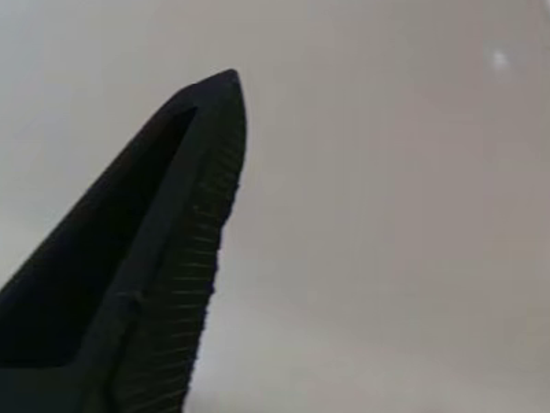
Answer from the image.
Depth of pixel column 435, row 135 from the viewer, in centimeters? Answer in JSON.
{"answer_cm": 24.6}
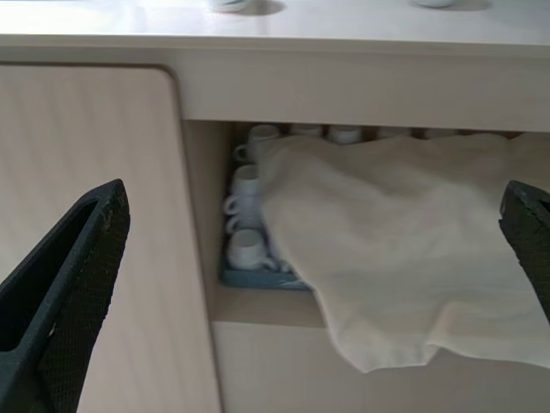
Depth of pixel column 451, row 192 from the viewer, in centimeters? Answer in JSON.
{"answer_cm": 80.6}
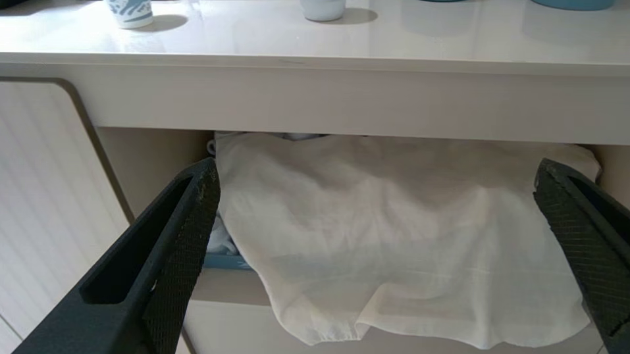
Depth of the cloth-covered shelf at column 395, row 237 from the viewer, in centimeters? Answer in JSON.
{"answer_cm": 75.9}
